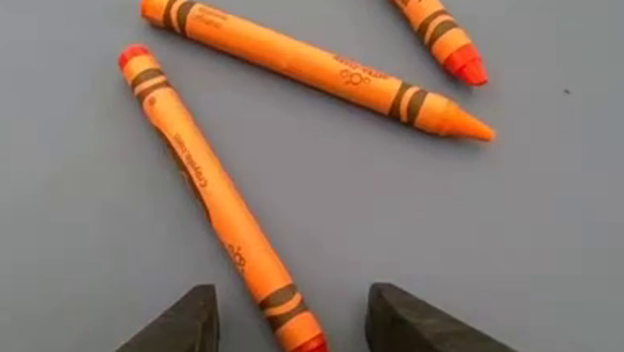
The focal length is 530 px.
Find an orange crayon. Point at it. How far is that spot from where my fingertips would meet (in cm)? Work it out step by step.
Where the fingertips would meet: pixel (295, 319), depth ≈ 10.9 cm
Orange crayon: pixel (333, 73), depth ≈ 12.5 cm
Forward = object depth - fingertip depth = 12.5 - 10.9 = 1.6 cm
Right of the fingertips ≈ 1.0 cm
Down from the fingertips ≈ -5.5 cm
Distance = √(forward² + right² + down²) = √(1.6² + 1.0² + (-5.5)²) = 5.8 cm
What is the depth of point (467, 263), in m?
0.113
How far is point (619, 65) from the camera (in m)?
0.131
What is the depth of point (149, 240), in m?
0.115
